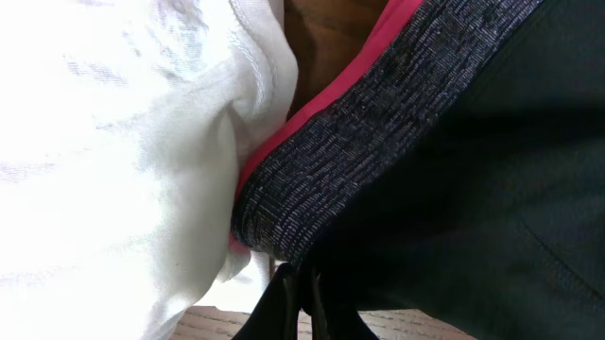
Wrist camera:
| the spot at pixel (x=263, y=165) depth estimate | 13 centimetres |
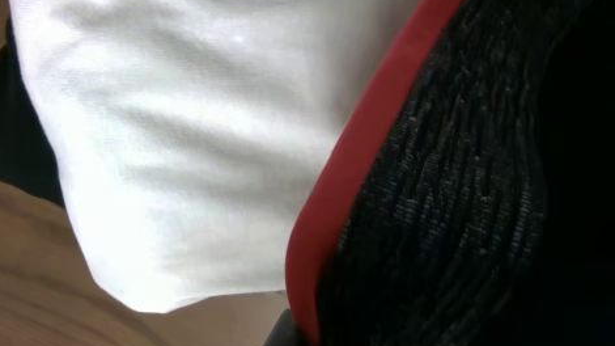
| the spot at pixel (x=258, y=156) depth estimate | 14 centimetres |
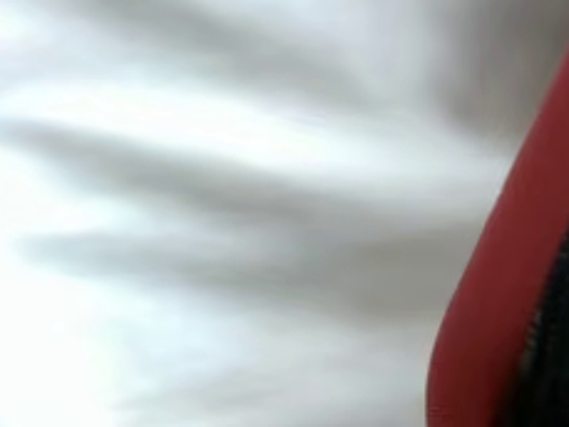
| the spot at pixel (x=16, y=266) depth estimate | 15 centimetres |
